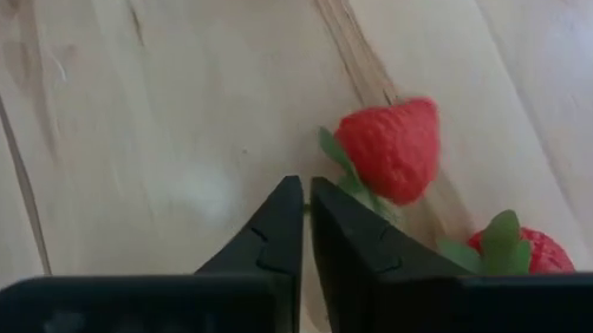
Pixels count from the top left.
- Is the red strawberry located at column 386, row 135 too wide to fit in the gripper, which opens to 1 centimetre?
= Yes.
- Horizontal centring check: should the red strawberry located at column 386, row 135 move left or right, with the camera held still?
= left
